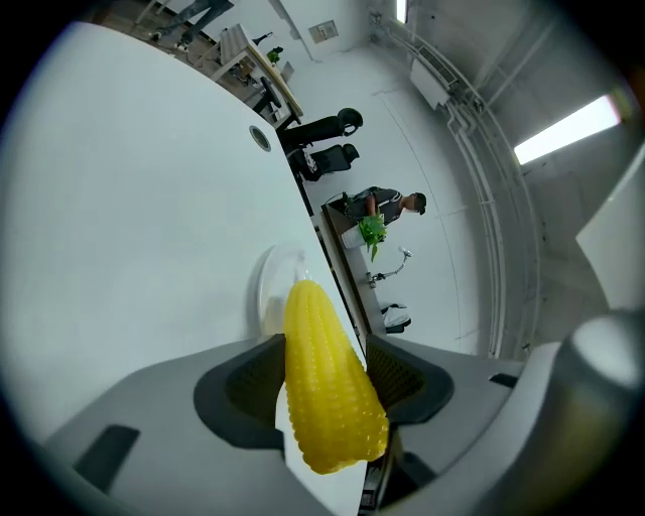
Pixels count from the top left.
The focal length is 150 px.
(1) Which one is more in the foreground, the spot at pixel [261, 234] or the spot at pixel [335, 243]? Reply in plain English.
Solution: Depth-wise, of the spot at pixel [261, 234] and the spot at pixel [335, 243], the nearer is the spot at pixel [261, 234].
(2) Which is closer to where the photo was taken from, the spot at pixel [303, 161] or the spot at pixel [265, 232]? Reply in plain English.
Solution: For the spot at pixel [303, 161] versus the spot at pixel [265, 232], closer to the camera is the spot at pixel [265, 232].
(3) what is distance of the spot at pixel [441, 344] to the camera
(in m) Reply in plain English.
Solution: Looking through the camera, the spot at pixel [441, 344] is about 2.40 m away.
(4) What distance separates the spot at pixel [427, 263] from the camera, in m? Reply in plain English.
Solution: The spot at pixel [427, 263] has a depth from the camera of 2.32 m.
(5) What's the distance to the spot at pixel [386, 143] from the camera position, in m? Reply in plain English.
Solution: The z-distance from the camera to the spot at pixel [386, 143] is 2.19 m.
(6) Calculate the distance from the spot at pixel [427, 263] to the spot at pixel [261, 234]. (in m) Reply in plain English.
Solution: Going straight from the spot at pixel [427, 263] to the spot at pixel [261, 234] covers 2.82 m.
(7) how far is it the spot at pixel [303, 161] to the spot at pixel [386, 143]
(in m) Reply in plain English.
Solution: From the spot at pixel [303, 161] to the spot at pixel [386, 143] it is 1.56 m.
